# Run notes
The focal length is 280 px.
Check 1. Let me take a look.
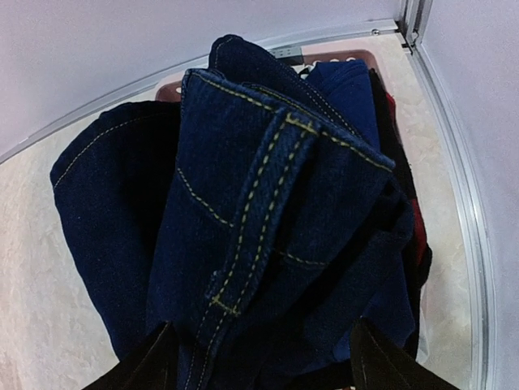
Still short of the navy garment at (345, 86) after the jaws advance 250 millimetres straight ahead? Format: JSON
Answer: {"estimate": false}
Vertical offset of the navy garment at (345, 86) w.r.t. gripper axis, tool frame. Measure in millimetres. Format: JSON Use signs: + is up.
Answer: {"up_mm": 81}
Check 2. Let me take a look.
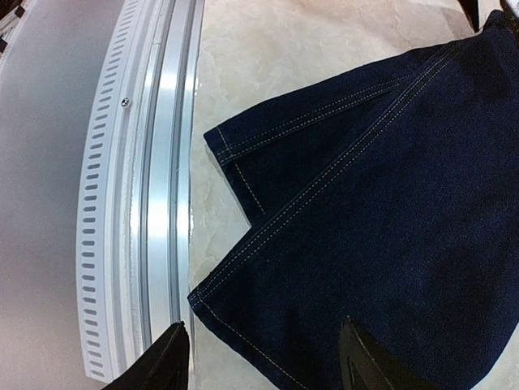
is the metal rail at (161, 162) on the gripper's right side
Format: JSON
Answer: {"estimate": false}
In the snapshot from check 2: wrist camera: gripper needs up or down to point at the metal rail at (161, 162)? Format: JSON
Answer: {"estimate": "up"}
